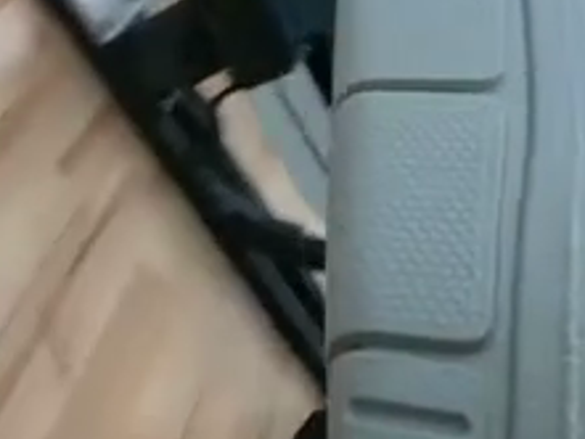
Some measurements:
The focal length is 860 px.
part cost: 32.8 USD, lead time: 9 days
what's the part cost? The part cost is 32.8 USD.
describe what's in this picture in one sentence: A close-up of a grey molded plastic surface with a textured panel fills the right side, with black bars or tubing behind it and a blurry light wood-look surface on the left.
Taking the spot seen at (517, 321) as the reference, how far behind it is the surface at (170, 173) in depth? About 0.593 m.
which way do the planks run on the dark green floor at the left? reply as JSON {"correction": "the floor at the left is light wood-toned, not dark green", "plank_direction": "diagonal, from lower left to upper right"}
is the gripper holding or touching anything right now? I can't see the gripper clearly holding or touching anything in this view.
Measure how far the spot seen at (517, 321) and the surface at (520, 226) are from each other. About 0.007 m.
